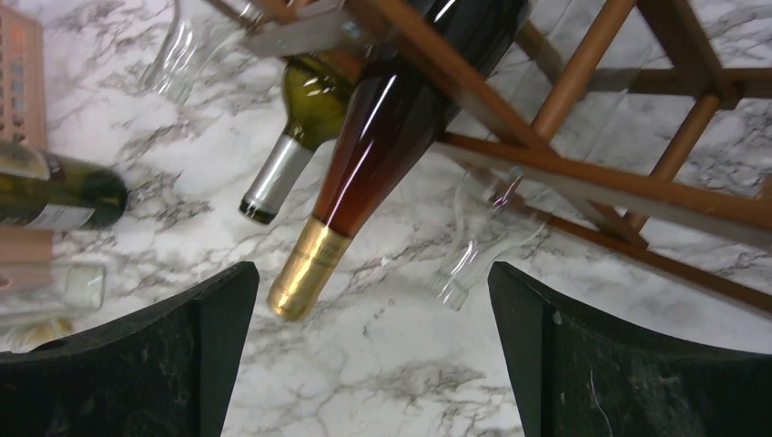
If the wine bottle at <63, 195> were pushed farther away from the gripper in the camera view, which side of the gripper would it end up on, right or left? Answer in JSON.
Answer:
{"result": "left"}
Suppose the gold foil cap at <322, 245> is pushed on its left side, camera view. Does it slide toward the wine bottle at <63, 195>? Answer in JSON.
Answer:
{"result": "no"}
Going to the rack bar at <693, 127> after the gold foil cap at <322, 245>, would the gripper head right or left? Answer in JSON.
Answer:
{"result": "right"}
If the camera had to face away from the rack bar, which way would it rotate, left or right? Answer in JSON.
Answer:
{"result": "left"}
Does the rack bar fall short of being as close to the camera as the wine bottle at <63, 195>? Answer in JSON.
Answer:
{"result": "no"}
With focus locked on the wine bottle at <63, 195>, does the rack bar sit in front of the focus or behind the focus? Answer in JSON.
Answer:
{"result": "in front of the focus"}
